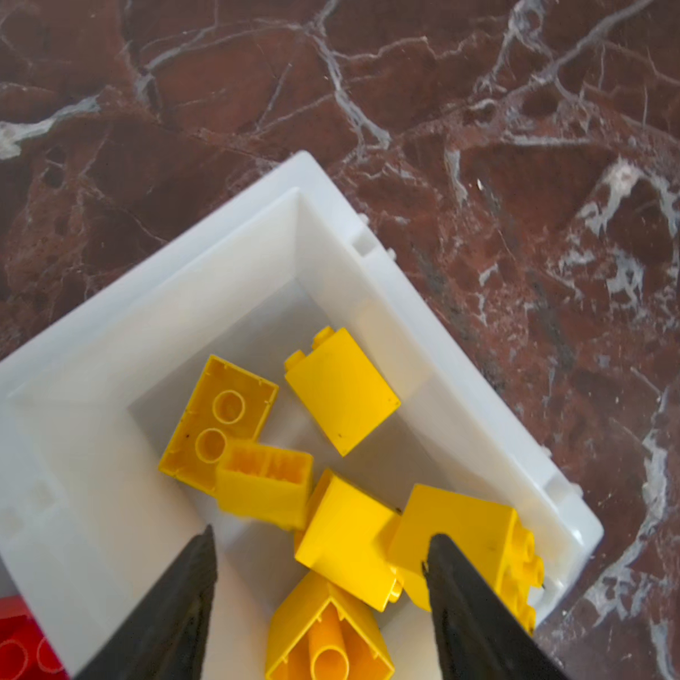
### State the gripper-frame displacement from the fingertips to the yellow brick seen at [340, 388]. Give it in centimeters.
In the end effector's own frame, reaching the yellow brick seen at [340, 388] takes a move of 0.9 centimetres to the right, 0.0 centimetres up and 6.9 centimetres forward.

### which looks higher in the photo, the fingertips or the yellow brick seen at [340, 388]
The yellow brick seen at [340, 388] is higher in the photo.

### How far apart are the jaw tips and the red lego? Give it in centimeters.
The Euclidean distance from the gripper fingertips to the red lego is 13.8 centimetres.

